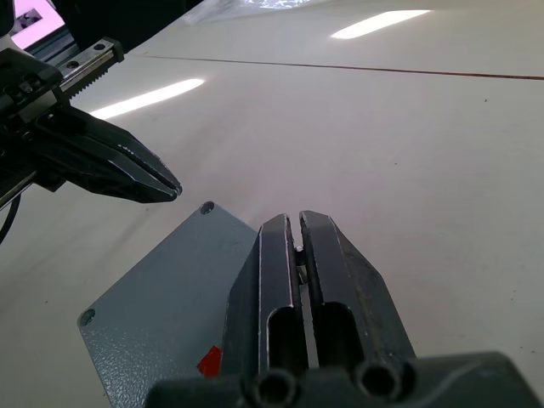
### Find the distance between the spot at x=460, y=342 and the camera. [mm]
131 mm

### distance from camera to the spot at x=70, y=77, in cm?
17.3 cm

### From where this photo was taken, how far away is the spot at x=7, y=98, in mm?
140 mm

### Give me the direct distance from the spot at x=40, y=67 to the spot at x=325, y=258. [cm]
16.5 cm

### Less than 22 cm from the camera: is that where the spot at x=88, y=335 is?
Yes

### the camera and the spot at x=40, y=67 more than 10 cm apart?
Yes

